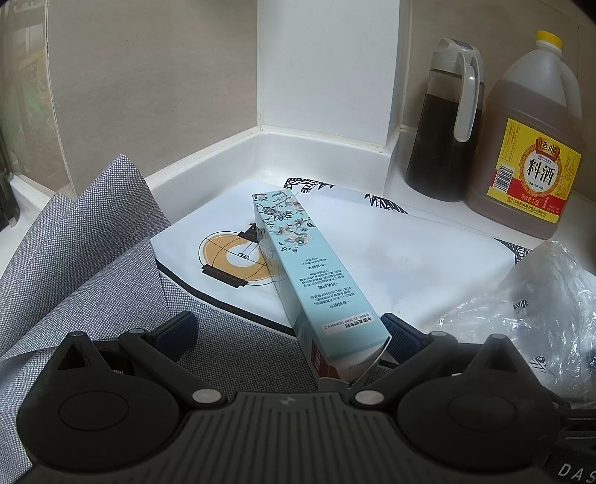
pixel (482, 70) depth estimate:
208 mm
range to pixel (431, 223):
228 mm
distance from pixel (132, 67) to pixel (203, 261):
150 mm
foreground pick, pixel (461, 162) vs pixel (96, 102):
pixel (96, 102)
measured distance pixel (336, 101) to pixel (461, 162):
159 mm
depth reading for pixel (336, 101):
250 mm
pixel (96, 102) / pixel (482, 70) distance:
366 mm
pixel (203, 261) distance from viewpoint:
187 mm
